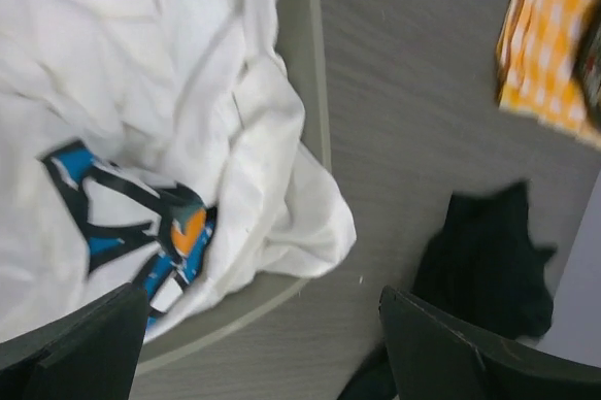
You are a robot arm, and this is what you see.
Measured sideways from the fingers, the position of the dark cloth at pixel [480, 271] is 25.0 centimetres to the right.
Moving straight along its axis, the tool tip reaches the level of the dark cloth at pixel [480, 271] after 19.2 centimetres.
